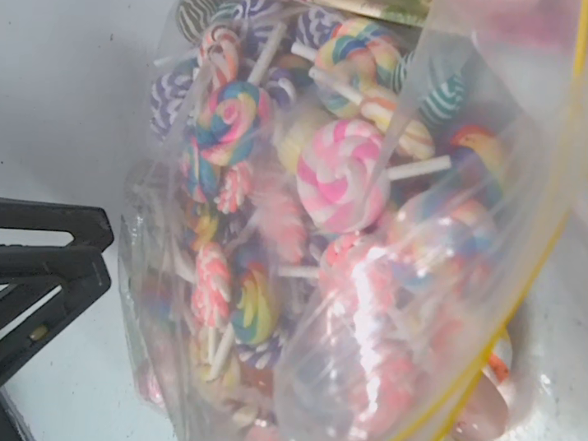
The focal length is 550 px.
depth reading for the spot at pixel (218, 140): 0.159m.
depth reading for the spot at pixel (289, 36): 0.151m.
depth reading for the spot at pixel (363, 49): 0.138m.
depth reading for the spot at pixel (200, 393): 0.161m.
